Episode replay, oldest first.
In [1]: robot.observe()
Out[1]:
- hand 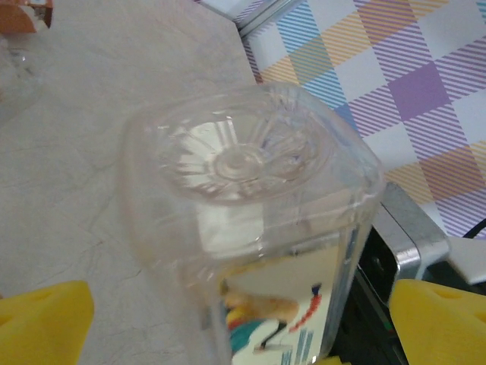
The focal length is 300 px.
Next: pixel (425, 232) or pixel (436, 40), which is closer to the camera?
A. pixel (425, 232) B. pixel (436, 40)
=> A
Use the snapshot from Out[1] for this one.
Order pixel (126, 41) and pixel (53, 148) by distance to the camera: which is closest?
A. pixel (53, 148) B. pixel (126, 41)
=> A
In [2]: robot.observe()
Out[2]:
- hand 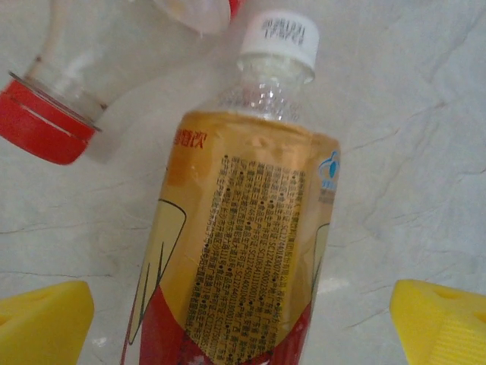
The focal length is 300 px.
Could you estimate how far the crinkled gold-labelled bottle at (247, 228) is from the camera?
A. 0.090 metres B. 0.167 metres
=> A
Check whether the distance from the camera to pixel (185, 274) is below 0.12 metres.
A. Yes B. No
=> A
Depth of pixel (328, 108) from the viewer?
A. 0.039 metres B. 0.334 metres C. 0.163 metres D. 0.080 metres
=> C
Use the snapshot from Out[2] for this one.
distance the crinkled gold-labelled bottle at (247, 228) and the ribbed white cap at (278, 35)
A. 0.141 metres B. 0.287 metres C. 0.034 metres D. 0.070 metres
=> D
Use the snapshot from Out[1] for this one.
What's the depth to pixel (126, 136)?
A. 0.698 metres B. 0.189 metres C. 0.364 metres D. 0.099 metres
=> C
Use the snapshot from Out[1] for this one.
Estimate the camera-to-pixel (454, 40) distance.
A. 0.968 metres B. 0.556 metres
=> B
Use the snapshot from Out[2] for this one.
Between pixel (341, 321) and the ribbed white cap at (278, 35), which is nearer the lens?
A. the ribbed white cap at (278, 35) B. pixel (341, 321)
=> A
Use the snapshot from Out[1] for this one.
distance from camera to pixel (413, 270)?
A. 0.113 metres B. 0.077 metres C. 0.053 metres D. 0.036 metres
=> A
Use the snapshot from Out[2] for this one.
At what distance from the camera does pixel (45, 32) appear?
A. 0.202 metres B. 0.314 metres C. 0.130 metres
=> C
